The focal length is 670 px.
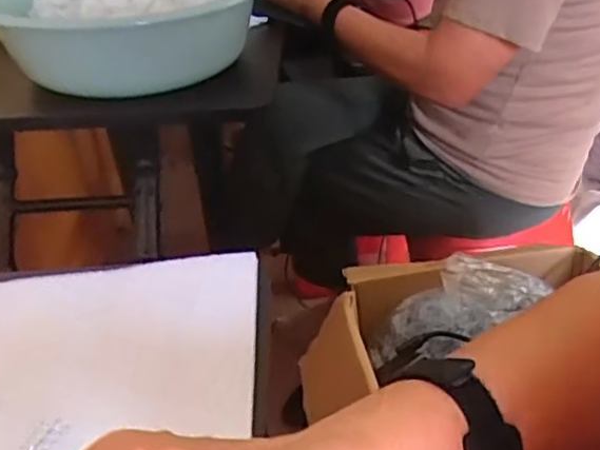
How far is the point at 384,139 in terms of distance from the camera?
1.019 m

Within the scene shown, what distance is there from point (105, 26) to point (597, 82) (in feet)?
1.896

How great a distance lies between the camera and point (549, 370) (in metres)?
0.307

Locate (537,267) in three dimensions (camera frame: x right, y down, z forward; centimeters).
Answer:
(25.6, 4.6, 70.6)

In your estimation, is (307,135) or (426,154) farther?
(307,135)

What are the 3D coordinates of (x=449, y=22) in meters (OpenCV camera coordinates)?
(0.169, -0.229, 0.737)

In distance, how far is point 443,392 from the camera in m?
0.273

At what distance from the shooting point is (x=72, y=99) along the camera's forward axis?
0.692 meters

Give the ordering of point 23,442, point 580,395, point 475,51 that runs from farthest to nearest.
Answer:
point 475,51 → point 23,442 → point 580,395

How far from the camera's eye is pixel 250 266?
0.419 metres

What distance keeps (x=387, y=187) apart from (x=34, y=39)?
0.535 m

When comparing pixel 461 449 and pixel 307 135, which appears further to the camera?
pixel 307 135

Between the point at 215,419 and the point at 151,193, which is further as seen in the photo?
the point at 151,193

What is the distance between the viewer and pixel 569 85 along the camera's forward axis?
31.81 inches

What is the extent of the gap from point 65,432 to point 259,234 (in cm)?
79.3

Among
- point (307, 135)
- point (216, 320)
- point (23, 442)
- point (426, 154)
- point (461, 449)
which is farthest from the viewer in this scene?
point (307, 135)

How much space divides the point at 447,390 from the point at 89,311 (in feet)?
0.722

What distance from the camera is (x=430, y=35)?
742mm

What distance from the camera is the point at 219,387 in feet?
1.192

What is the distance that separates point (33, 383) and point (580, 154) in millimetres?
745

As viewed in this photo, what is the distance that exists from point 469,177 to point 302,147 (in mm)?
283

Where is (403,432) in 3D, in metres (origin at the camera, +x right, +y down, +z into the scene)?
(0.039, 0.077, 0.250)

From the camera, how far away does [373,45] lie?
79.0cm
